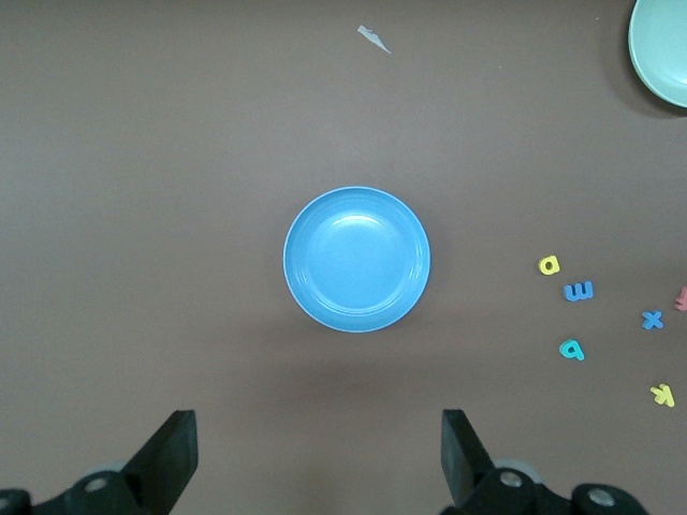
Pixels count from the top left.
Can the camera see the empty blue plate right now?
Yes
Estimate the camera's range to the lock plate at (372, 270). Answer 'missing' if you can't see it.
missing
